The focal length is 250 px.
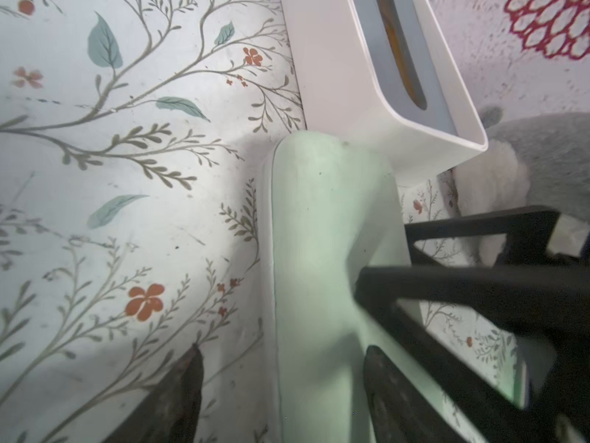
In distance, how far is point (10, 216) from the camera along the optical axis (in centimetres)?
8.5

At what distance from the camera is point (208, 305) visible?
0.107 metres

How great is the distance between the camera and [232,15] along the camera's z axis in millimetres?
175

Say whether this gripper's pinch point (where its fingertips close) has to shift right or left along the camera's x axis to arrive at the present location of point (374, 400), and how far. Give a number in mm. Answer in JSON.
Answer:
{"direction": "right", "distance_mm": 30}

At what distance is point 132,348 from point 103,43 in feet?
0.449

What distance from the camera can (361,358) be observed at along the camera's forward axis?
103 millimetres

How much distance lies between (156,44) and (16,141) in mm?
84

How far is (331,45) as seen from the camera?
15.6 centimetres

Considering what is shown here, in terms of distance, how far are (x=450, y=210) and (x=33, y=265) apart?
0.954 feet

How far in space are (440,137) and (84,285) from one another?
0.187 meters

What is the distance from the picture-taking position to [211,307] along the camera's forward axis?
107 millimetres

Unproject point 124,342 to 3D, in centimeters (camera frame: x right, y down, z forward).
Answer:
(-6.3, 4.2, 8.9)

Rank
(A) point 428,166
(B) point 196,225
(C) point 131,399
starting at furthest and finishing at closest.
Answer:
(A) point 428,166 > (B) point 196,225 > (C) point 131,399

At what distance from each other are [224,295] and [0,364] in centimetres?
7.0

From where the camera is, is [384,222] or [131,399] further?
[384,222]

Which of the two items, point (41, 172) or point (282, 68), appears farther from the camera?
point (282, 68)

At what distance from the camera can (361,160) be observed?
13.9cm

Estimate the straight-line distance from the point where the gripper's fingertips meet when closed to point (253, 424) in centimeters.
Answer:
3.1

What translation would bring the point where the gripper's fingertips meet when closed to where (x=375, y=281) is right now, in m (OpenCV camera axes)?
(0.035, -0.027, 0.007)

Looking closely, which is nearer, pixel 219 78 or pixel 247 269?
pixel 247 269

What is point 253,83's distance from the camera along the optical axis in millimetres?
164

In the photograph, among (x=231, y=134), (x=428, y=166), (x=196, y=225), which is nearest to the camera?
(x=196, y=225)

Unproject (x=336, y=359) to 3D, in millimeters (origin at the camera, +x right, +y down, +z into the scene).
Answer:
(16, 50, 98)

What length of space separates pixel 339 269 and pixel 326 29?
0.144 meters

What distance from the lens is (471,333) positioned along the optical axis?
200 millimetres

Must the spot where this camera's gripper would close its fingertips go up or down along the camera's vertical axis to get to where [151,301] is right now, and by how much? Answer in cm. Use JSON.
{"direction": "up", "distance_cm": 2.0}

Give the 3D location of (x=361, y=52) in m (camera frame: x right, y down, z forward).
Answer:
(0.036, -0.087, 0.137)
